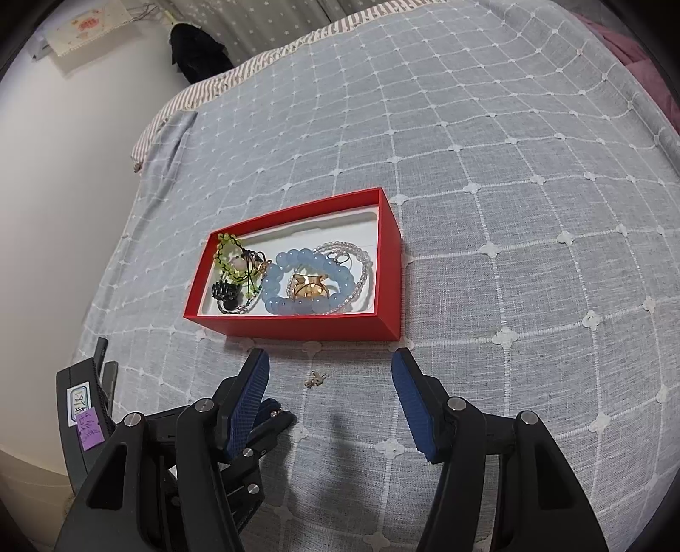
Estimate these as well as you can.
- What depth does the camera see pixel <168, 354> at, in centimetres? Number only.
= 28.2
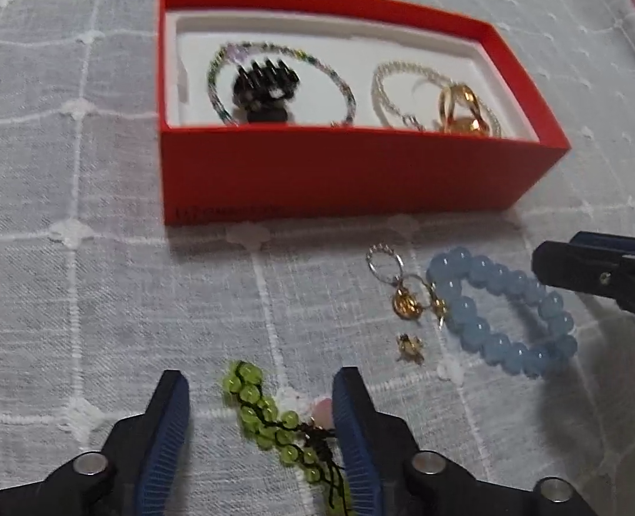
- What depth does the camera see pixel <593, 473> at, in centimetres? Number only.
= 15.4
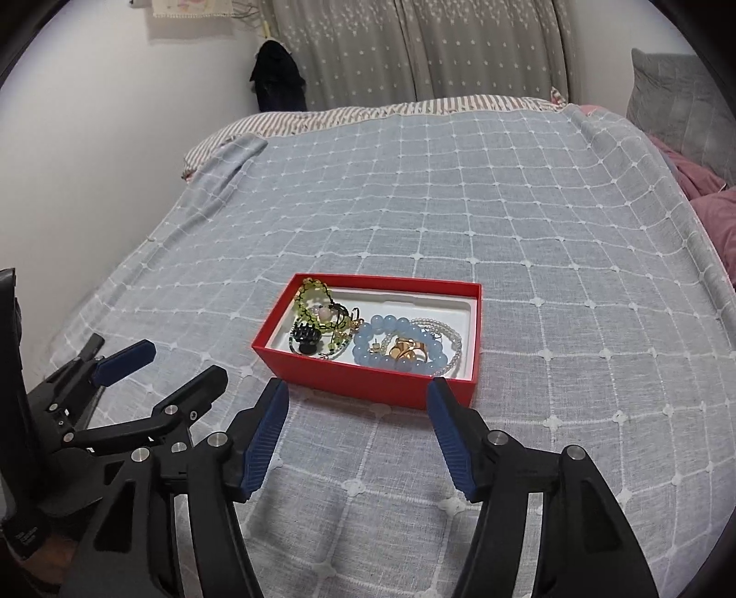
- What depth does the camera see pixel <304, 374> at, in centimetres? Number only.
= 22.9
